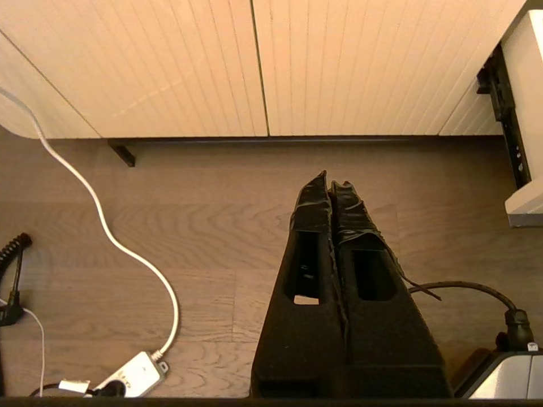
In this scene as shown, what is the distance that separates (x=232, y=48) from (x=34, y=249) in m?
0.584

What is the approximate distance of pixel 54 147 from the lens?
817mm

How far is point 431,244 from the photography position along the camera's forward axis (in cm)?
69.3

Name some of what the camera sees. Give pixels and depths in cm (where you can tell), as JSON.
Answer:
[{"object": "power strip", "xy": [133, 373], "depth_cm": 63.6}, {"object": "cabinet", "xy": [201, 63], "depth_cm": 48.0}, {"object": "wood floor", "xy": [223, 226], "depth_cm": 73.5}, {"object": "white cable", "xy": [98, 210]}]

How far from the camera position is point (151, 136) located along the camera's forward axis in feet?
2.159

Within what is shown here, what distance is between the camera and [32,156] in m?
0.823

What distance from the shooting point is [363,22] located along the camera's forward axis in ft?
1.355

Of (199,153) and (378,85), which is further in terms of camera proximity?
(199,153)

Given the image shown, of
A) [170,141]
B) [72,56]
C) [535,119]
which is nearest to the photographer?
[535,119]

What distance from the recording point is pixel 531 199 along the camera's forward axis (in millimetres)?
376

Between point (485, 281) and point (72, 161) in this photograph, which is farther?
point (72, 161)

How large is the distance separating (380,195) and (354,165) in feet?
0.280

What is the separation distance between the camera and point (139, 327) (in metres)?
0.683

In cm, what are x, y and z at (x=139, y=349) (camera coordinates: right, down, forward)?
(-23.3, 26.1, 67.2)

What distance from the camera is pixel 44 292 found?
2.371 ft

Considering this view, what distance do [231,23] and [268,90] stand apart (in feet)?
0.411

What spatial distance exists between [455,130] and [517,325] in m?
0.338

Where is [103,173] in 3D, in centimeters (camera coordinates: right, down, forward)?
(-34.4, -6.2, 78.9)
